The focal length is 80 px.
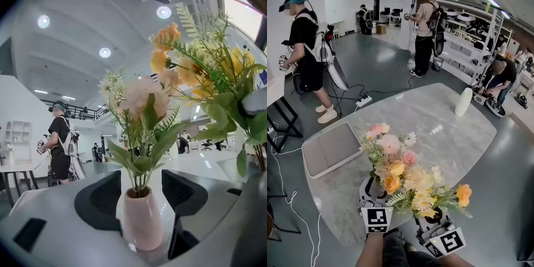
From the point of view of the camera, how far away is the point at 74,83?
160.70 inches

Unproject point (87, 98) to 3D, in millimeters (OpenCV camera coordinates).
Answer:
(-3509, -2647, 5342)

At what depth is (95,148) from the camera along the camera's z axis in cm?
452.7

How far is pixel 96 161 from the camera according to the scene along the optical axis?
4.467 metres

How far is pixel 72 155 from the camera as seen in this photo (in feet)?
2.676

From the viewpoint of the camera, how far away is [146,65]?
359.7cm

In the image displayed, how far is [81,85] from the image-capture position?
4316mm

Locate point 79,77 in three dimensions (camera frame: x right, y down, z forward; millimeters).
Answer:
(-3401, -3439, 3834)

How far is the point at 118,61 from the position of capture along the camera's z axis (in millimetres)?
3459

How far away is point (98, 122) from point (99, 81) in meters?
2.753

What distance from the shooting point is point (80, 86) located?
4.362m

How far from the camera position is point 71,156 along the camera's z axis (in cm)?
80.8

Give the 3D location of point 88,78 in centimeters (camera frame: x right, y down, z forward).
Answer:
(-290.3, -341.5, 405.1)
